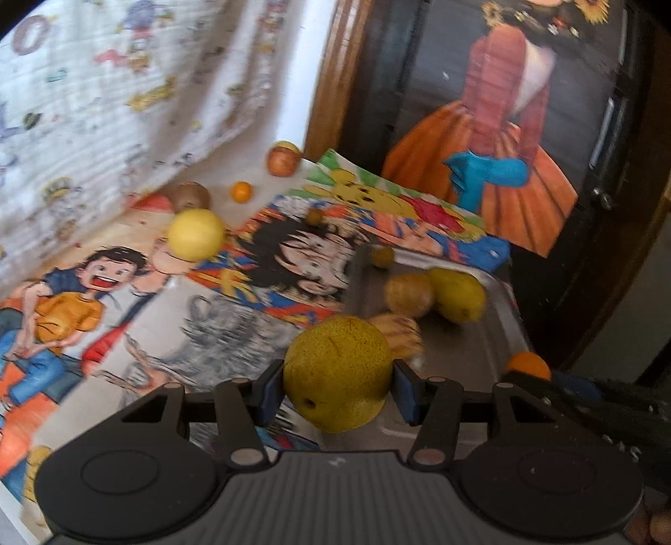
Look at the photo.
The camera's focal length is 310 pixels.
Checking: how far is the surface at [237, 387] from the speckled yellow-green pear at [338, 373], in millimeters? approx. 41 millimeters
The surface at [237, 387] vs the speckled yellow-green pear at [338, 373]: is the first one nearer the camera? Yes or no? yes
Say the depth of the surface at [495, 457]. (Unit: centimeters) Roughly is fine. approx. 5 centimeters
